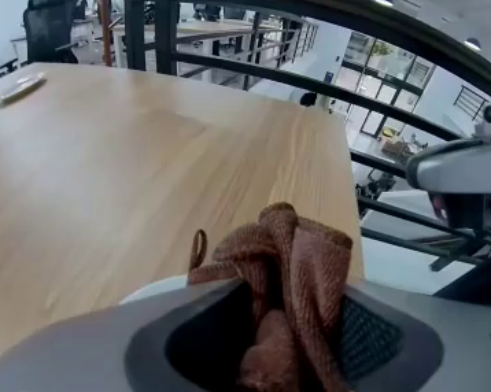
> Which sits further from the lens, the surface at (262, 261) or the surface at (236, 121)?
It's the surface at (236, 121).
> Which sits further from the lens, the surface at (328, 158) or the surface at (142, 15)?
It's the surface at (142, 15).
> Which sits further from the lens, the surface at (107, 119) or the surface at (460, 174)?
It's the surface at (107, 119).
